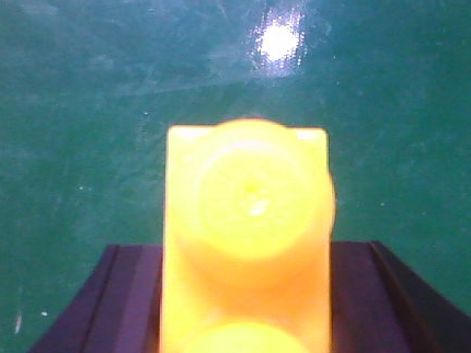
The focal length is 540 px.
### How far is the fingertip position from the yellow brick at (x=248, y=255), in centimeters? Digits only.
3.9

